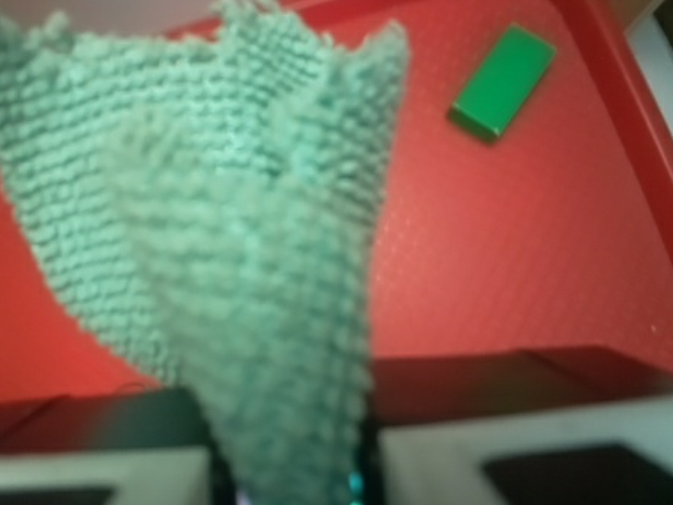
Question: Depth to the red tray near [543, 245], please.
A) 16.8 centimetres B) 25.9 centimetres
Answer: B)

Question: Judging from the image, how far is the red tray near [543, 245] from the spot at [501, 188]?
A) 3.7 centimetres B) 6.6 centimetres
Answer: A)

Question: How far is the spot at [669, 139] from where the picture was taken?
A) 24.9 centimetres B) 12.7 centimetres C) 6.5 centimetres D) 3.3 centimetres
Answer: A)

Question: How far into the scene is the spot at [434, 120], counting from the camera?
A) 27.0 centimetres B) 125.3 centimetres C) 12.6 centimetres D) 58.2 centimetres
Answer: A)

